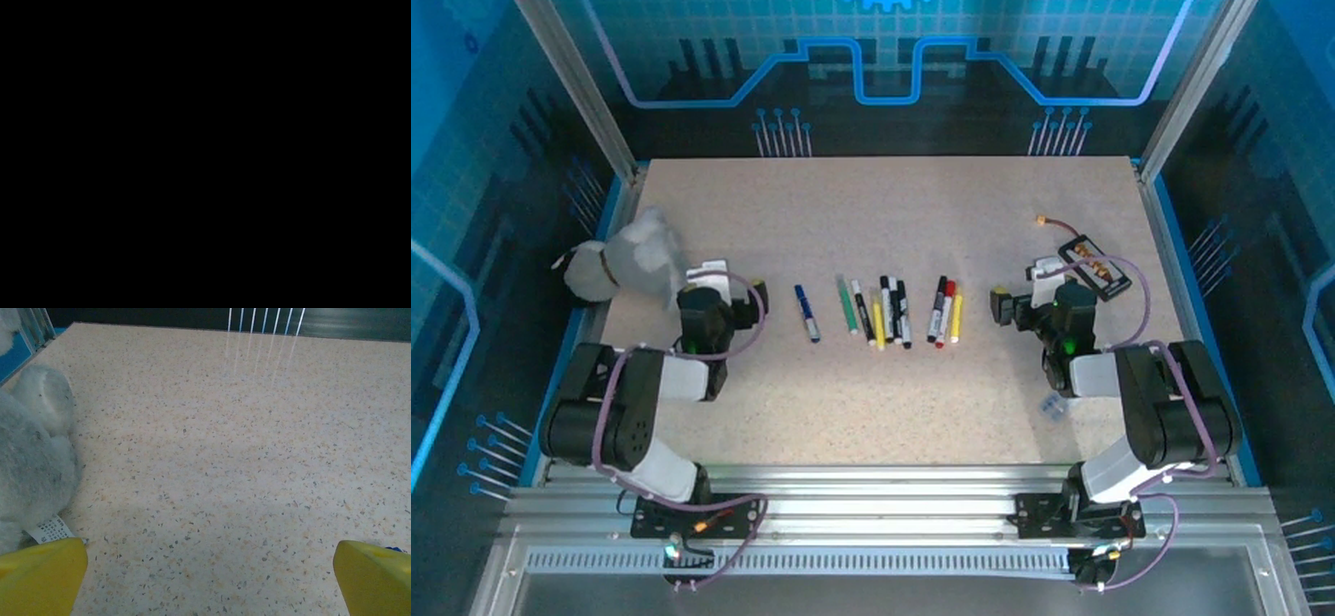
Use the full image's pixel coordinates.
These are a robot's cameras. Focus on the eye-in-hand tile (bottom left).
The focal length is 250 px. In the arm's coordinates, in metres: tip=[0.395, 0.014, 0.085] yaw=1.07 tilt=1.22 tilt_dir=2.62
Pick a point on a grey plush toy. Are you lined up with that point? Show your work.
Grey plush toy: at (29, 469)
Going straight down, the gripper lands at: (203, 602)
Gap right in the image ~ -0.096 m
Gap up in the image ~ 0.048 m
Image right, in the arm's axes = (cos(yaw), sin(yaw)) = (cos(1.07), sin(1.07)) = (0.480, 0.877)
Image up, in the arm's axes = (-sin(yaw), cos(yaw)) = (-0.877, 0.480)
Move = gap right * image right + gap up * image up = -0.096 * (0.480, 0.877) + 0.048 * (-0.877, 0.480) = (-0.088, -0.061) m
Target = tip + move = (0.395, 0.014) + (-0.088, -0.061) = (0.307, -0.047) m
Length of the move = sqrt((-0.088)**2 + (-0.061)**2) = 0.107 m
Lined up (within 0.02 m)? 0.107 >= 0.02, so no
